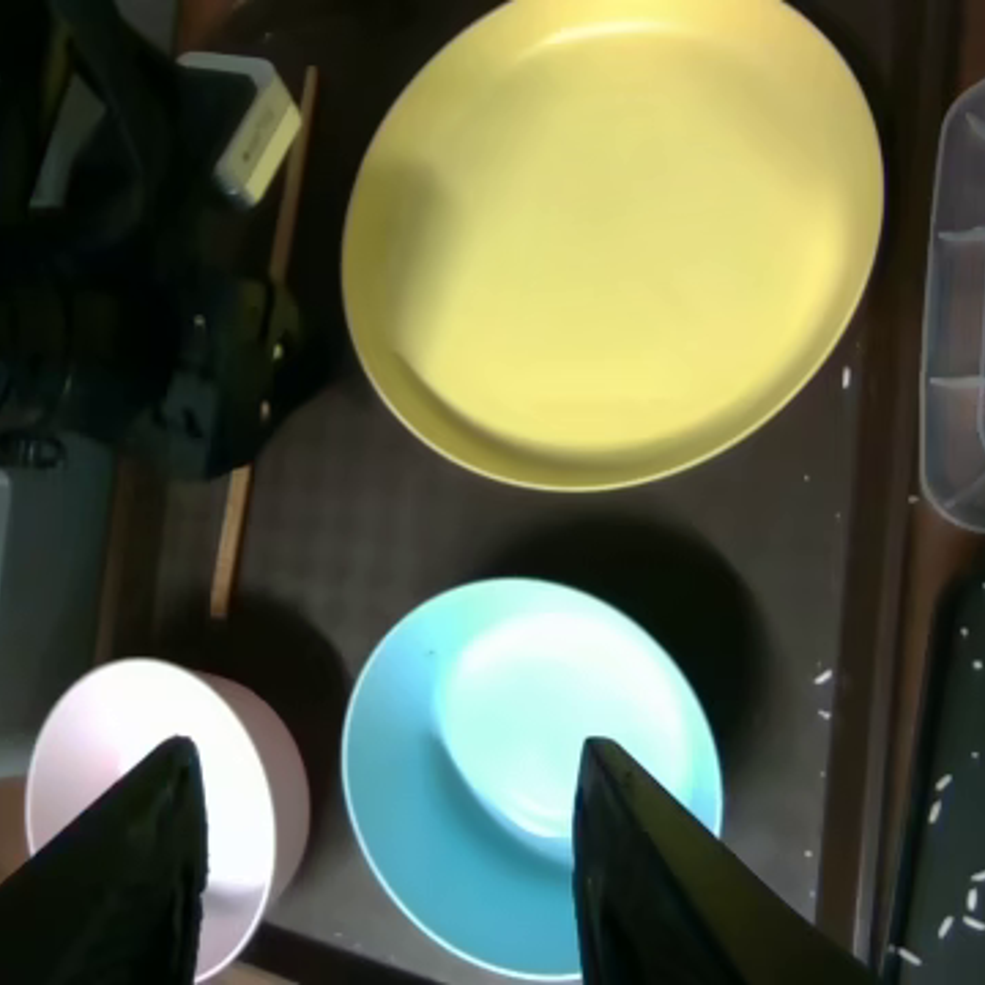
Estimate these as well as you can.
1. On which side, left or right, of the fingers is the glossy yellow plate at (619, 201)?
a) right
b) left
a)
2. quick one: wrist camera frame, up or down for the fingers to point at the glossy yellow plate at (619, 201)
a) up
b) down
a)
